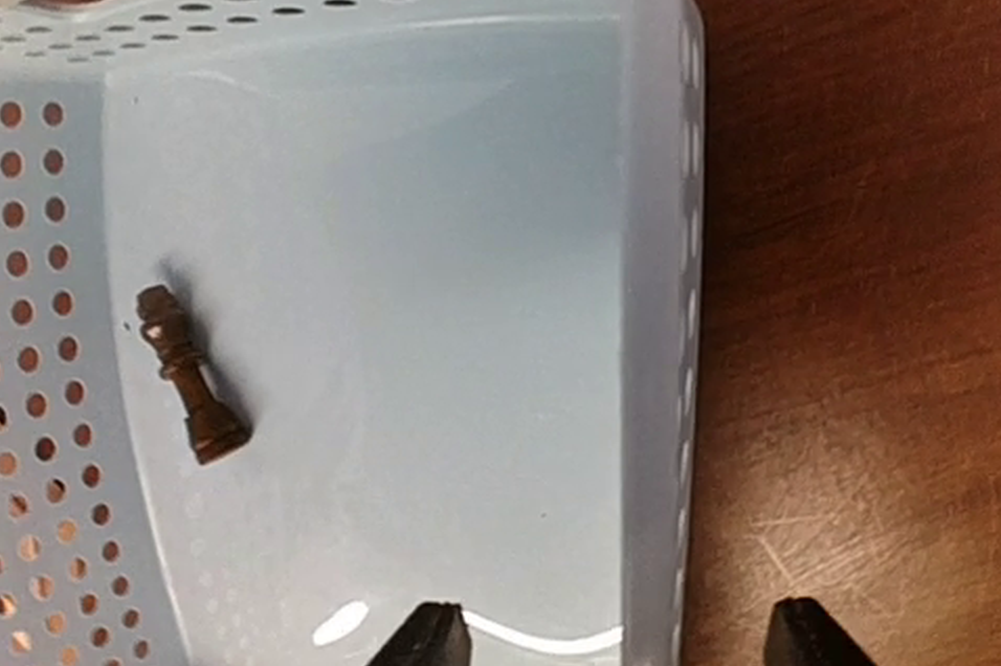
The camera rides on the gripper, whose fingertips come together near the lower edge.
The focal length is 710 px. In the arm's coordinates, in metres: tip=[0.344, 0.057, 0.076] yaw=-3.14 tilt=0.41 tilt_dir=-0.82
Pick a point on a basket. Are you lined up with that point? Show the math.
Basket: pixel (396, 139)
Spot straight below the gripper: (698, 465)
Error right in the picture ~ -0.070 m
Error up in the picture ~ 0.075 m
Picture right, in the arm's axes = (cos(yaw), sin(yaw)) = (cos(-3.14), sin(-3.14)) = (-1.000, -0.002)
Picture up, in the arm's axes = (-sin(yaw), cos(yaw)) = (0.002, -1.000)
Move = error right * picture right + error up * picture up = -0.070 * (-1.000, -0.002) + 0.075 * (0.002, -1.000) = (0.070, -0.075) m
Target = tip + move = (0.344, 0.057) + (0.070, -0.075) = (0.414, -0.018) m
Length of the move = sqrt(0.070**2 + (-0.075)**2) = 0.103 m
Lined up (within 0.02 m)? 0.103 >= 0.02, so no
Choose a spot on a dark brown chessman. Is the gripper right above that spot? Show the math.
Dark brown chessman: pixel (220, 432)
Spot straight below the gripper: (698, 465)
Error right in the picture ~ -0.136 m
Error up in the picture ~ -0.004 m
Picture right, in the arm's axes = (cos(yaw), sin(yaw)) = (cos(-3.14), sin(-3.14)) = (-1.000, -0.002)
Picture up, in the arm's axes = (-sin(yaw), cos(yaw)) = (0.002, -1.000)
Move = error right * picture right + error up * picture up = -0.136 * (-1.000, -0.002) + (-0.004) * (0.002, -1.000) = (0.136, 0.004) m
Target = tip + move = (0.344, 0.057) + (0.136, 0.004) = (0.480, 0.061) m
Length of the move = sqrt(0.136**2 + 0.004**2) = 0.136 m
Lined up (within 0.02 m)? 0.136 >= 0.02, so no
